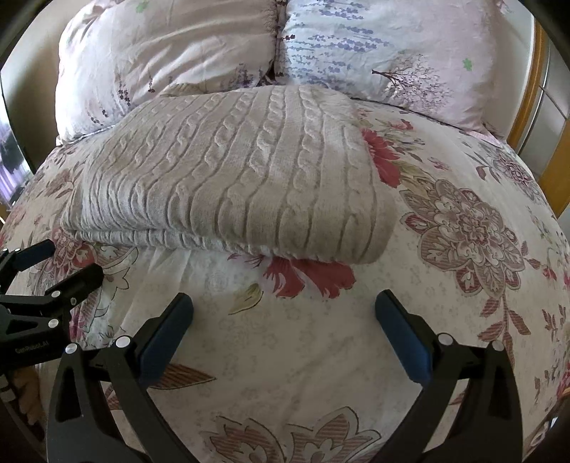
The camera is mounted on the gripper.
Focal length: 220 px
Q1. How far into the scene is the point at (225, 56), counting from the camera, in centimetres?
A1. 22.9cm

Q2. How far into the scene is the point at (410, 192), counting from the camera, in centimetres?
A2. 16.7cm

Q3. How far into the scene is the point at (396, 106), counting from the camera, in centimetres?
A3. 29.1cm

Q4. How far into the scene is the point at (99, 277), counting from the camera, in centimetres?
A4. 11.2cm

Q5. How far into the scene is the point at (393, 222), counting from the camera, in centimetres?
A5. 8.9cm

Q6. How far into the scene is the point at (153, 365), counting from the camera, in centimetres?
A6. 6.1cm

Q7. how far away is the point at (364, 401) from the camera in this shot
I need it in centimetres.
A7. 8.1cm

